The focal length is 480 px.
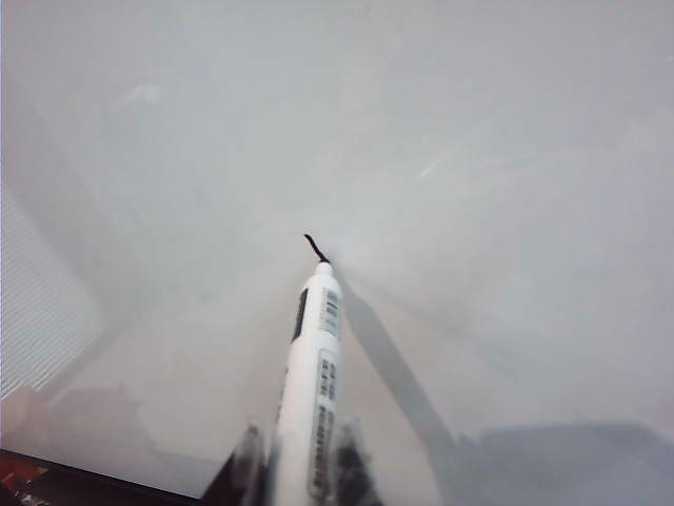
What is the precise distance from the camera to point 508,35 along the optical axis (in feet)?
0.403

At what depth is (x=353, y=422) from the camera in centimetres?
25.0

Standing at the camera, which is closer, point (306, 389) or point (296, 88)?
point (306, 389)

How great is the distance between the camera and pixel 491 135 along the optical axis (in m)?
0.138

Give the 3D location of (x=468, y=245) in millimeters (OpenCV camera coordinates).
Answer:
(42, -2, 161)

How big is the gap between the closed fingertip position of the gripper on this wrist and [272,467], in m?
0.010

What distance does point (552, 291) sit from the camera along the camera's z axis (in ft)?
0.517

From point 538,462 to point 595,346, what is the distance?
0.072m

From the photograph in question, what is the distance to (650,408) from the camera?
0.544 feet

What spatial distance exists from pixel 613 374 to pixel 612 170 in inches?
2.99

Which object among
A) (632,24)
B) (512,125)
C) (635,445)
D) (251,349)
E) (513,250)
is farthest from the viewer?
(251,349)

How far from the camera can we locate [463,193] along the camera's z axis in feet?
0.498

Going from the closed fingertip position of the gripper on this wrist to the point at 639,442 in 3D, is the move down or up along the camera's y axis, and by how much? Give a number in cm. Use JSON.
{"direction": "down", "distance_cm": 3.3}

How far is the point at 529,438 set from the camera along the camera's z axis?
0.199 meters

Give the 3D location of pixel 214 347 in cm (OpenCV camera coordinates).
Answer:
(-7.4, 5.5, 27.5)

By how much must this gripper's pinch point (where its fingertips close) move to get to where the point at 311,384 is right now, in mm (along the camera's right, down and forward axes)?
(1, -4, 22)

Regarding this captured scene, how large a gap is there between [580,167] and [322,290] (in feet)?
0.278

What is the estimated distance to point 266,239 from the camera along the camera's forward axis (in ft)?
0.669

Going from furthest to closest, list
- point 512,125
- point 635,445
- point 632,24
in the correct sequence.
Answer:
point 635,445 → point 512,125 → point 632,24

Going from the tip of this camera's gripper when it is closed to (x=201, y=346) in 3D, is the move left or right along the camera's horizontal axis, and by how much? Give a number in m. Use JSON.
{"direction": "left", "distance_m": 0.074}

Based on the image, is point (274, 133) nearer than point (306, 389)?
No

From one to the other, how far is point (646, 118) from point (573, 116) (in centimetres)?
1.7

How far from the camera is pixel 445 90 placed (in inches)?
5.39

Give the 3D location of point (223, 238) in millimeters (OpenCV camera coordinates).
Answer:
(-54, -6, 218)

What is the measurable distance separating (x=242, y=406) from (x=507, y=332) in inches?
7.33

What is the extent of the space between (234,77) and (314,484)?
135 mm

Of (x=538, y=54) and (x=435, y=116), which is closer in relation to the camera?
(x=538, y=54)
